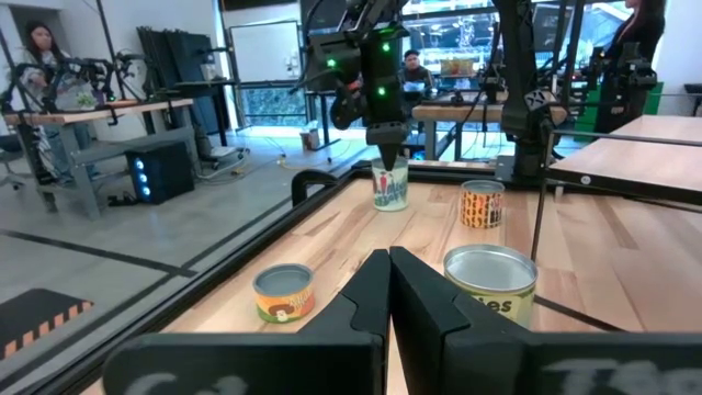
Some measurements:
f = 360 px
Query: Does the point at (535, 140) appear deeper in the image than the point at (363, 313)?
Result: yes
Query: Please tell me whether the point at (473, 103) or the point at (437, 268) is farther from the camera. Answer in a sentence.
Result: Of the pair the point at (473, 103) and the point at (437, 268), the one farther out is the point at (473, 103).
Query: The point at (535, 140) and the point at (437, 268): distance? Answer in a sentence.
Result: Going straight from the point at (535, 140) to the point at (437, 268) covers 1.2 ft.
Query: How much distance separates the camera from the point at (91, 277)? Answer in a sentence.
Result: The point at (91, 277) lies at roughly 6.4 ft from the camera.
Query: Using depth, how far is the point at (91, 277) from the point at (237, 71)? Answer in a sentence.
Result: Going straight from the point at (91, 277) to the point at (237, 71) covers 11.1 ft.
